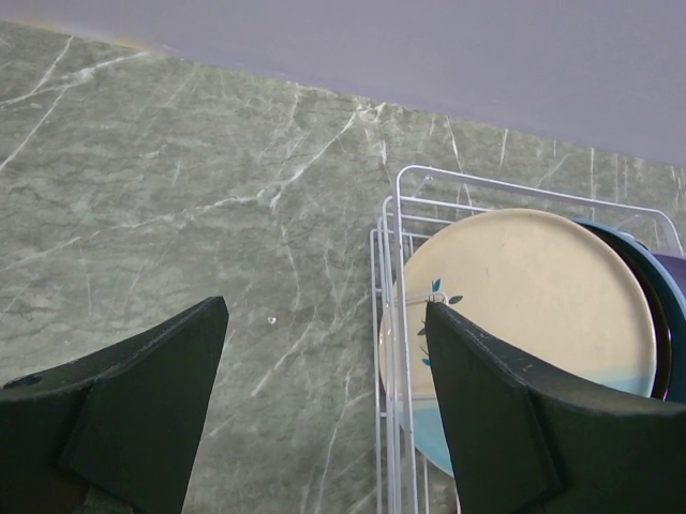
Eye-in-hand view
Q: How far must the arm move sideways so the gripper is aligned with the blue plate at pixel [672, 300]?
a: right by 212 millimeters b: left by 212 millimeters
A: a
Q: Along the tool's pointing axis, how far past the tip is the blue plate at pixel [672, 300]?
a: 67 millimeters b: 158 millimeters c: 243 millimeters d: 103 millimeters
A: a
